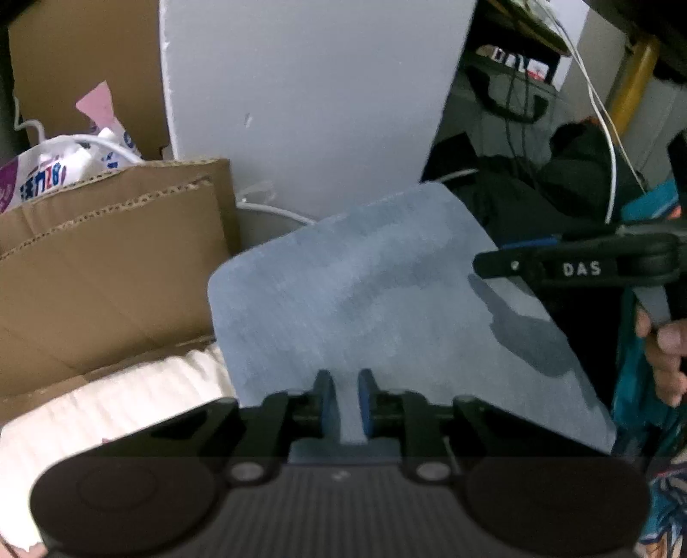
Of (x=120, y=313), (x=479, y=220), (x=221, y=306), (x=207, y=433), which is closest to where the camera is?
(x=207, y=433)

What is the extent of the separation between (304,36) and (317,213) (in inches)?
7.38

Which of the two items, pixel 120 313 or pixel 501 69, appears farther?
pixel 501 69

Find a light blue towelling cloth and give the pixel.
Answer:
(365, 301)

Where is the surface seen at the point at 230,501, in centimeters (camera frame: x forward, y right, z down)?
(5.1, -2.1, 3.9)

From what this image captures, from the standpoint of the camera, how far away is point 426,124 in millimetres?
299

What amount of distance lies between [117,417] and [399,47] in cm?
46.2

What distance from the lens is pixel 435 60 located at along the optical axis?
23.5cm

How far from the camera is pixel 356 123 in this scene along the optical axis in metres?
0.27

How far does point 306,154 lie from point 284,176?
0.03m

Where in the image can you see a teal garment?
(636, 386)

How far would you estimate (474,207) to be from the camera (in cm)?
38.5

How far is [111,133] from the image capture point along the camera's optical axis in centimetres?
21.1

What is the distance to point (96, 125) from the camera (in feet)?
0.81

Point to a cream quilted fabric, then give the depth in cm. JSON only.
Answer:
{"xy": [129, 399], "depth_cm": 27.7}

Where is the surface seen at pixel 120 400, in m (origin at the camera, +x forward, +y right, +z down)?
(0.274, -0.239, 0.108)

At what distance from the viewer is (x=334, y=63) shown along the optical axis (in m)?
0.21

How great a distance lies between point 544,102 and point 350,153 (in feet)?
1.51

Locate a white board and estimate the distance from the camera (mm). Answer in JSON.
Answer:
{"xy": [301, 107], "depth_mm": 230}

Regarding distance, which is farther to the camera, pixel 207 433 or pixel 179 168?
pixel 179 168

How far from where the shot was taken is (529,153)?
1.495ft
